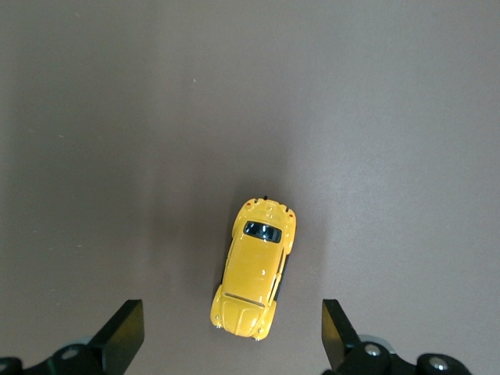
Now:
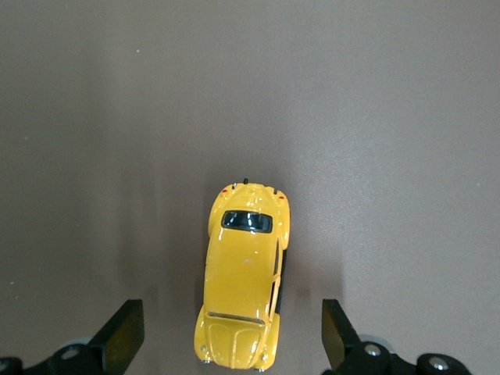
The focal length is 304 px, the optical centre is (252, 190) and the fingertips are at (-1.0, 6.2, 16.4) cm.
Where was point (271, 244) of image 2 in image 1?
[277, 251]
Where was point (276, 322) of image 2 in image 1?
[273, 307]
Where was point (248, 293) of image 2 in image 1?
[255, 284]
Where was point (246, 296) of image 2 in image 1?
[254, 285]
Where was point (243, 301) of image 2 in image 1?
[251, 288]
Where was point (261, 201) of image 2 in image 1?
[274, 217]
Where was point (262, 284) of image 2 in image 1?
[266, 279]
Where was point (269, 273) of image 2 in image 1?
[273, 272]
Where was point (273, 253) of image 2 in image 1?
[278, 258]
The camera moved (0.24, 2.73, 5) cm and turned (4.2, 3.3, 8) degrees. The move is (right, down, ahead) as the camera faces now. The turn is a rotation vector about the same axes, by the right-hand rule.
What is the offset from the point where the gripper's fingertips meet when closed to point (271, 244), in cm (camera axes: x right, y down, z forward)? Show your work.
In image 1: (277, 251)
Lens distortion: small
Corrected for the turn = (277, 251) rotated by (-4.2, -3.3, -8) degrees = (270, 271)
Shift in y = 271 − 244 = 27 px
Pixels from centre = 271 − 190 = 81 px
Depth = (focal length × move down − pixels from centre × move ahead) / shift = (304 × 2.73 − 81 × 5) / 27 = (829.92 − 405) / 27 = 424.92 / 27 = 15.7 cm
Right of the camera = (x − centre x) × depth / focal length = (271 − 252) × 15.7 / 304 = 1.0 cm
Down from the camera = (y − centre y) × depth / focal length = (244 − 190) × 15.7 / 304 = 2.8 cm
From the fingertips = (right, down, depth) − fingertips = (1.0, 2.8, 15.7) − (-1.0, 6.2, 16.4) = (2.0, -3.4, -0.7) cm
Between the fingers? no
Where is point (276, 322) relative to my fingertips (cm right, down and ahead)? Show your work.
In image 1: (273, 307)
Lens distortion: small
Corrected for the turn = (273, 307) rotated by (-4.2, -3.3, -8) degrees = (274, 330)
Shift in y = 330 − 322 = 8 px, too small to triangulate
Depth by eye ≈ 17.4 cm
Right of the camera = (x − centre x) × depth / focal length = (276 − 252) × 17.4 / 304 = 1.4 cm
Down from the camera = (y − centre y) × depth / focal length = (322 − 190) × 17.4 / 304 = 7.6 cm
From the fingertips = (right, down, depth) − fingertips = (1.4, 7.6, 17.4) − (-1.0, 6.2, 16.4) = (2.4, 1.4, 1.0) cm
Between the fingers? maybe
